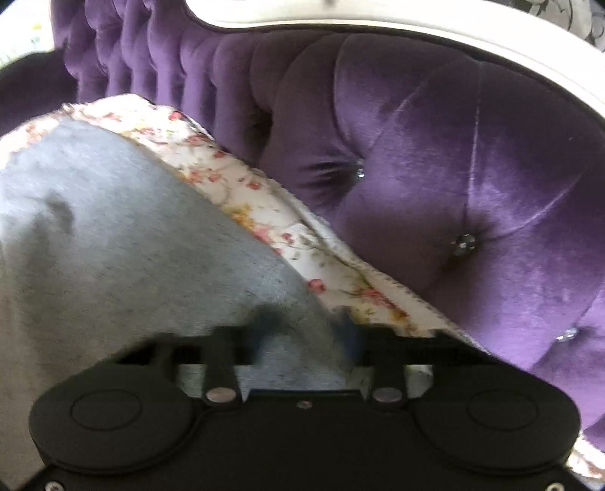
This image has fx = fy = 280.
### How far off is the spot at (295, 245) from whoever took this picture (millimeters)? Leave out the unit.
198

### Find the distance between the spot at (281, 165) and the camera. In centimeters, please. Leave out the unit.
24.1

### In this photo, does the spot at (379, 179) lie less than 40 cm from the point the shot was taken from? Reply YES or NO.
YES

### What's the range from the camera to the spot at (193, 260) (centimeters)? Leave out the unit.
17.3

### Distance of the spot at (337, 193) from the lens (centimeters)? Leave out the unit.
21.4

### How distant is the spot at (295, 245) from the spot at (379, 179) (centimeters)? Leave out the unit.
7.5

